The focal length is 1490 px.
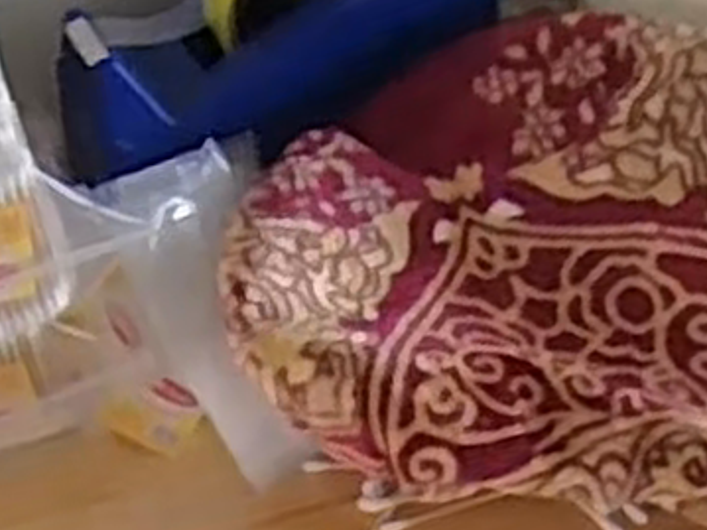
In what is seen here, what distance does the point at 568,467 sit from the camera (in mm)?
539

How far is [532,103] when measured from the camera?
25.99 inches

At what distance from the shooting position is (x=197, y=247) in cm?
62.2

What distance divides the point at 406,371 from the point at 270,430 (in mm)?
84

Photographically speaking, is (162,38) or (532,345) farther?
(162,38)

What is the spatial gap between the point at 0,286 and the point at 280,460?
0.453 ft

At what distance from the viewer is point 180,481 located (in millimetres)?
601

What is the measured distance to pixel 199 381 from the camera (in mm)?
619

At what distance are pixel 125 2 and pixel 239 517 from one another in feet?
0.907

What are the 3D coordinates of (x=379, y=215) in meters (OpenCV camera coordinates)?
(0.010, -0.020, 0.634)

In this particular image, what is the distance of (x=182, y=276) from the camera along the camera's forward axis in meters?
0.621

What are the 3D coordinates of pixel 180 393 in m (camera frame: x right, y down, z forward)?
(-0.073, 0.054, 0.620)

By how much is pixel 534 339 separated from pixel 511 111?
0.112 m

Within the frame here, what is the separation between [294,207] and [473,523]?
14.9 centimetres

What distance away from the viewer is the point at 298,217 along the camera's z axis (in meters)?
0.617

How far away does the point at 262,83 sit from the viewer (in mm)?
678

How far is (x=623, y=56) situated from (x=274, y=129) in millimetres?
155

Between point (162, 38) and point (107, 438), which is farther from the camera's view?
point (162, 38)

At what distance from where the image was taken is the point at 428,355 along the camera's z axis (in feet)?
1.851

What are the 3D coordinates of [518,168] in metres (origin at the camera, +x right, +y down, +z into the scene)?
(0.071, -0.041, 0.655)
